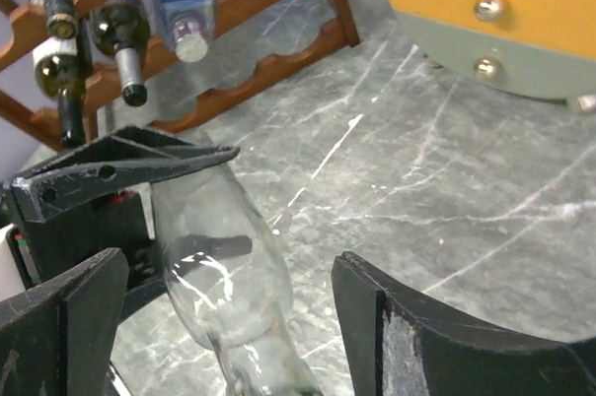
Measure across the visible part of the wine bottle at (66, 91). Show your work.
True span ≈ 5.3 cm
Opposite edges: (45, 95), (85, 89)
Span in the image = sqrt((85 - 45)^2 + (95 - 89)^2) = 40 px
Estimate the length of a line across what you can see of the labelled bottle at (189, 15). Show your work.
True span ≈ 6.4 cm
Opposite edges: (154, 18), (213, 13)
Span in the image = sqrt((213 - 154)^2 + (18 - 13)^2) = 59 px
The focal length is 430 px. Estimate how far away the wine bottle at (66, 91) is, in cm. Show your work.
Depth = focal length * true span / span in the image = 430 * 5.3 / 40 = 57.0 cm
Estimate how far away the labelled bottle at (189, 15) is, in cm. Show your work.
Depth = focal length * true span / span in the image = 430 * 6.4 / 59 = 46.6 cm
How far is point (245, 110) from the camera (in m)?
0.603
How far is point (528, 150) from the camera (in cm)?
41.6
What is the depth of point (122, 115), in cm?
72.0
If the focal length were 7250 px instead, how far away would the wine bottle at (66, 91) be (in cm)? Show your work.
Depth = focal length * true span / span in the image = 7250 * 5.3 / 40 = 960.6 cm
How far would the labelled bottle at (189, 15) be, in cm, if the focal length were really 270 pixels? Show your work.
Depth = focal length * true span / span in the image = 270 * 6.4 / 59 = 29.3 cm
